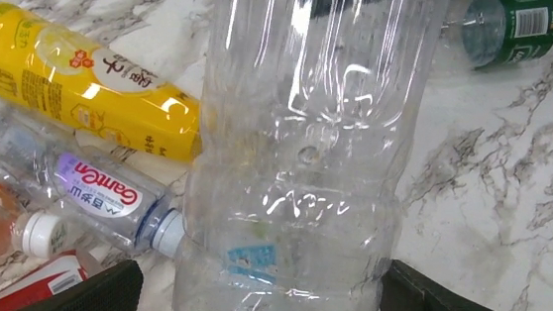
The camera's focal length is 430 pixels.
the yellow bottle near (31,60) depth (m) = 0.295
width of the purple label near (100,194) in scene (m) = 0.028
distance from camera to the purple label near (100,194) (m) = 0.284
